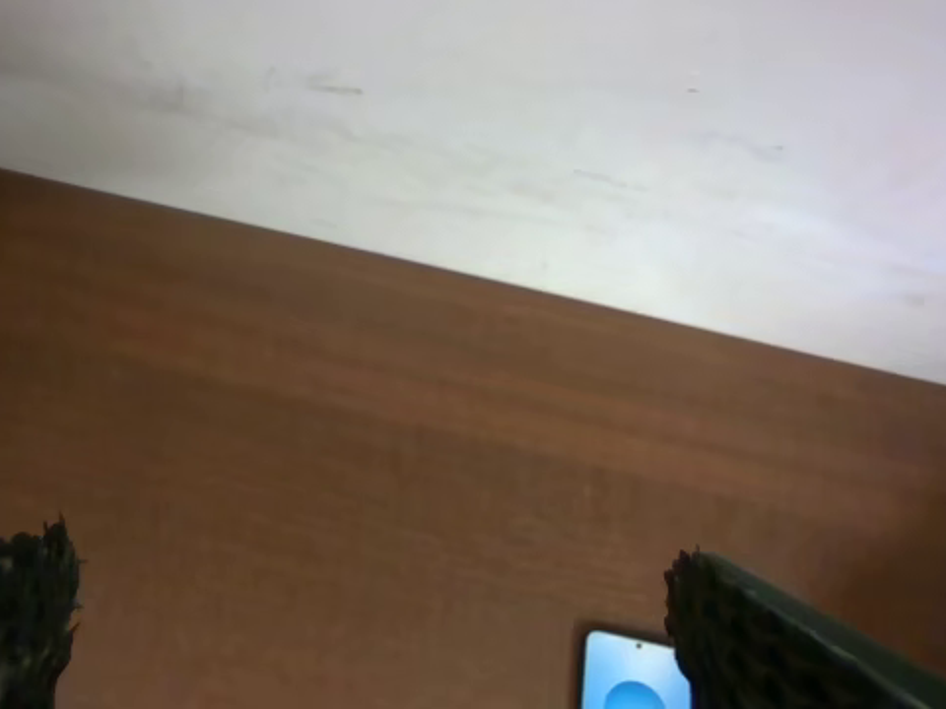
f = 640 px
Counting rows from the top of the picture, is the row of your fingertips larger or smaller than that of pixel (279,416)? Larger.
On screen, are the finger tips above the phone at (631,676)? Yes.
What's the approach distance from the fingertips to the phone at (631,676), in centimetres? 22.1 cm.
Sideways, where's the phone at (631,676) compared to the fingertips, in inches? 6.6 in to the right.
